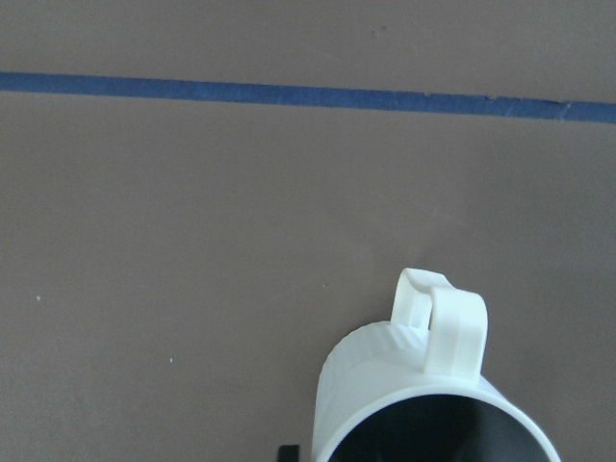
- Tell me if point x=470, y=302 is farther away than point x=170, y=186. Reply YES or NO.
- NO
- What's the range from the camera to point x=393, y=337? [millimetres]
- approx. 210 mm
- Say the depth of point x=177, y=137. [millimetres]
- approx. 238 mm
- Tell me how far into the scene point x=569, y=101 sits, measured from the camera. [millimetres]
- approx. 230 mm
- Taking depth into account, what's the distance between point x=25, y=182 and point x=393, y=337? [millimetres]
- approx. 210 mm
